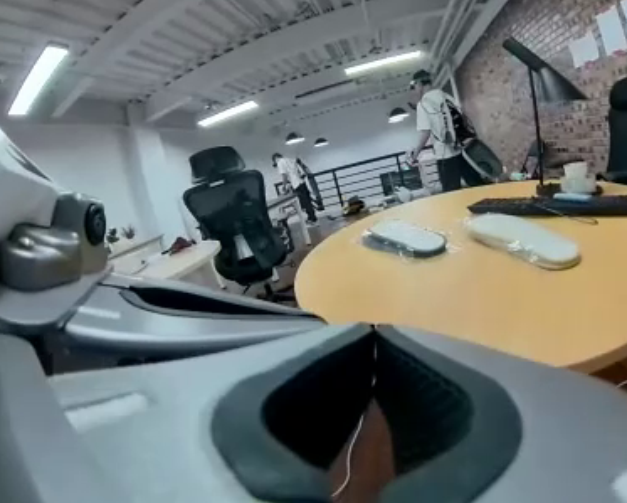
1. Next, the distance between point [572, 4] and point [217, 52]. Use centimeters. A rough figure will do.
413
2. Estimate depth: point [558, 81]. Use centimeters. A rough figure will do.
37
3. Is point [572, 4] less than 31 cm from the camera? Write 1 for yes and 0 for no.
0
